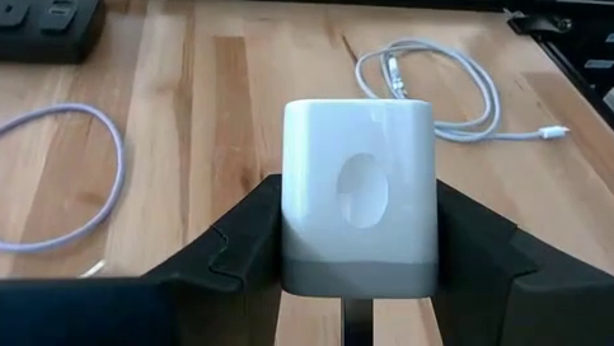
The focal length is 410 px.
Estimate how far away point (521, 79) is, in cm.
39.5
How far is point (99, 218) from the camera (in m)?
0.232
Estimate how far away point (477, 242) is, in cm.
6.9
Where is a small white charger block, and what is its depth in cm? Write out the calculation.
Position in the image: (359, 188)
Opposite edges: (359, 99), (359, 297)
Size in pixels = 297 - 99 = 198 px
Actual size ≈ 3.8 cm
Distance = focal length × actual size / size in pixels = 410 × 3.8 / 198 = 7.9 cm
